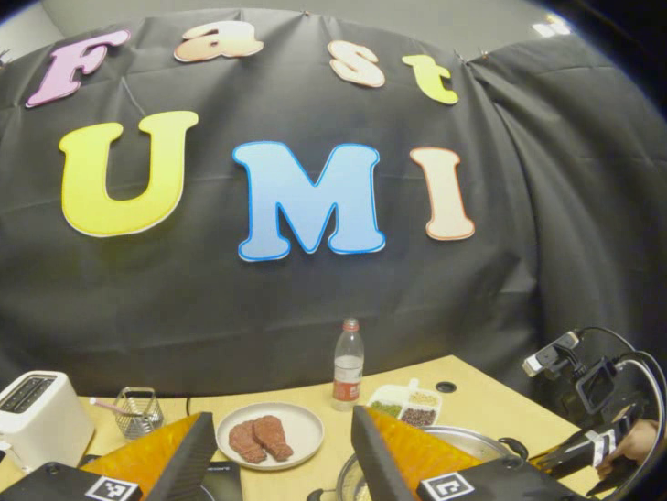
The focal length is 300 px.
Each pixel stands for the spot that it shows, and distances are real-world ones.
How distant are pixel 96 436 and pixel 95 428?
0.118 feet

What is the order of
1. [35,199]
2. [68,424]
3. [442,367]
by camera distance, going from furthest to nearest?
[442,367] → [35,199] → [68,424]

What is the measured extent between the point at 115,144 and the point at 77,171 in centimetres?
11.5

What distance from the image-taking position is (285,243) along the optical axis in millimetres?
631

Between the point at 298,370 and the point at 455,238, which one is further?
the point at 455,238

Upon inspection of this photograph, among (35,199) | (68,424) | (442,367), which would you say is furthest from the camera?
(442,367)

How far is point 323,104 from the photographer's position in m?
0.666

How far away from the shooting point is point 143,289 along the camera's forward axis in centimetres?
52.4

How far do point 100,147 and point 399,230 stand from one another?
752 mm

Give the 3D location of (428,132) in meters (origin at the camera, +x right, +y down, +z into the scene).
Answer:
(0.297, -0.401, 0.780)

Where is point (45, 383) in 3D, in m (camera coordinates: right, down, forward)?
(-0.529, 0.270, 0.285)

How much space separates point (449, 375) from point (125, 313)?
0.823 metres

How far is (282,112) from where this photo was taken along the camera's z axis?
0.626m

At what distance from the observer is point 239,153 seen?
58.8 cm

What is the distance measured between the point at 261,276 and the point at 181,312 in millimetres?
202

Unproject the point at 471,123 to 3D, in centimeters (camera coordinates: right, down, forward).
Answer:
(50.4, -51.1, 85.3)

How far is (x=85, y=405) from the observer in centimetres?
42.9

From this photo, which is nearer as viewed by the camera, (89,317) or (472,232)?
(89,317)

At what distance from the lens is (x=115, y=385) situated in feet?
1.644

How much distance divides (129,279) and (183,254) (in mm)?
140

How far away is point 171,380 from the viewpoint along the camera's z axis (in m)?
0.558

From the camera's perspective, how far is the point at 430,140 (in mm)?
780
